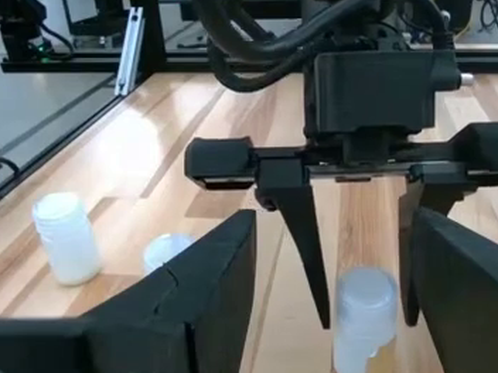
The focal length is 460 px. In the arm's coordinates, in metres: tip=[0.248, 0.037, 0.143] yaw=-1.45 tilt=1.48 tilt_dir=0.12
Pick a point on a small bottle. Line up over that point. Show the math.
Small bottle: at (365, 287)
Where the gripper would land: below the image
Offset right in the image ~ 0.024 m
Offset up in the image ~ 0.090 m
Image right, in the arm's axes = (cos(yaw), sin(yaw)) = (cos(-1.45), sin(-1.45)) = (0.121, -0.993)
Image up, in the arm's axes = (-sin(yaw), cos(yaw)) = (0.993, 0.121)
Move = offset right * image right + offset up * image up = 0.024 * (0.121, -0.993) + 0.090 * (0.993, 0.121) = (0.092, -0.013) m
New position = tip + move = (0.248, 0.037) + (0.092, -0.013) = (0.340, 0.024) m
Length of the move = sqrt(0.092**2 + (-0.013)**2) = 0.093 m
Lined up already (within 0.02 m)? 0.093 >= 0.02, so no
